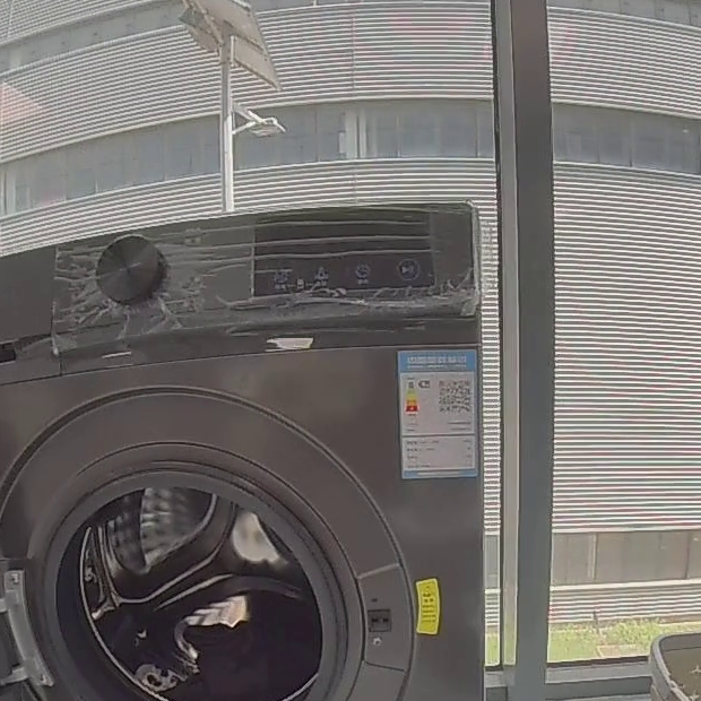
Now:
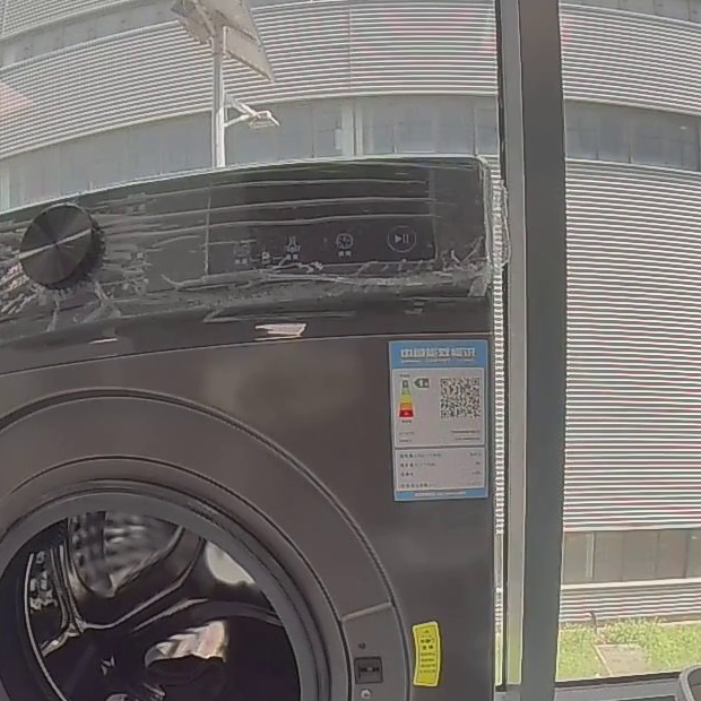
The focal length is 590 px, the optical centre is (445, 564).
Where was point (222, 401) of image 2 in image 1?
[259, 395]
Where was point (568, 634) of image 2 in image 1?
[569, 630]
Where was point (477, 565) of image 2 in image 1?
[470, 536]
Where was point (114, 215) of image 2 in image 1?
[175, 245]
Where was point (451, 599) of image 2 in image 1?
[449, 563]
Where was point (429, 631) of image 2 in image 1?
[429, 587]
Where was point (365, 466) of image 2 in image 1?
[378, 451]
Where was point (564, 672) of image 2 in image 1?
[557, 654]
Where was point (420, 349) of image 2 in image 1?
[422, 357]
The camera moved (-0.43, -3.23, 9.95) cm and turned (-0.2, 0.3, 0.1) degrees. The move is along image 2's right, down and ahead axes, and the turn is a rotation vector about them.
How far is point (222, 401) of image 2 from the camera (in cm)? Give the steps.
In image 1: (259, 395)
Lens distortion: too large to triangulate
Estimated depth: about 38.7 cm
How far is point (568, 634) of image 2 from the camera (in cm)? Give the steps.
In image 1: (569, 630)
Lens distortion: small
With the camera's turn undone = (569, 630) rotated by (0.2, -0.3, -0.1) degrees = (566, 628)
Shift in y = 628 - 634 = -6 px, too small to triangulate
Estimated depth: about 117.9 cm
